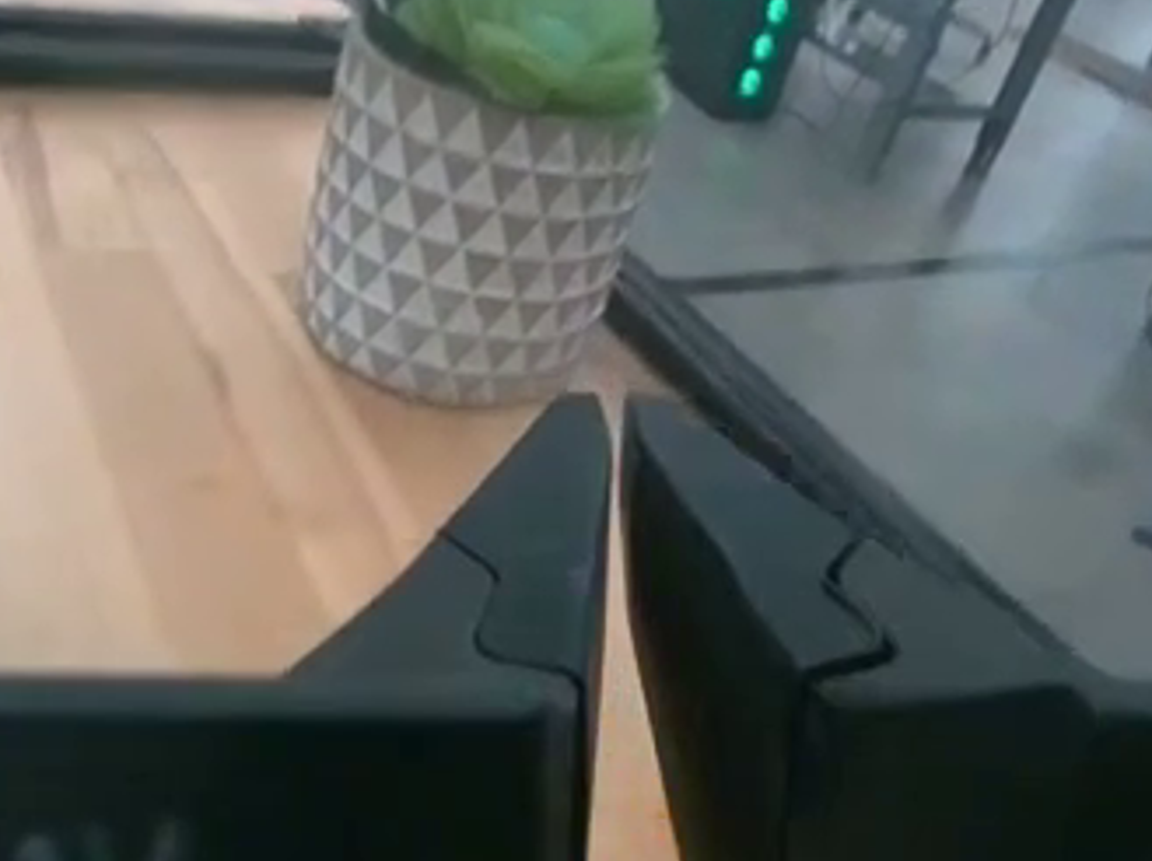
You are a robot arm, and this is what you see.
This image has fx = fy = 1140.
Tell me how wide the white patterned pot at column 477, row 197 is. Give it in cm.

12.3 cm

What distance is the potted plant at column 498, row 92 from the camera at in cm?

39.6 cm

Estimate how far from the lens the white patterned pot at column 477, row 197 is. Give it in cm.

40.9 cm

